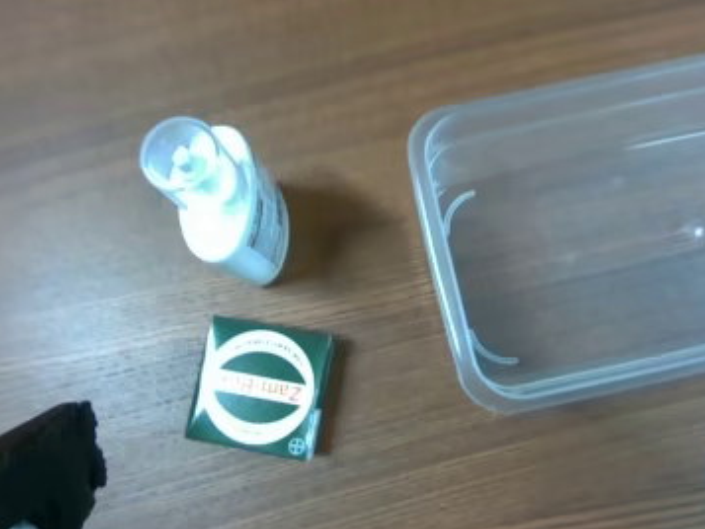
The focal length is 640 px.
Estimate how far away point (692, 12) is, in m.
0.40
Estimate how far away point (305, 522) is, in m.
0.33
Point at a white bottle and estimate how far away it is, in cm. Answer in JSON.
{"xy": [200, 166], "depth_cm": 23.9}
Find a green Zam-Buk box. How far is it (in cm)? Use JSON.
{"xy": [265, 362], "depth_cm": 32.6}
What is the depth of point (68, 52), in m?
0.40
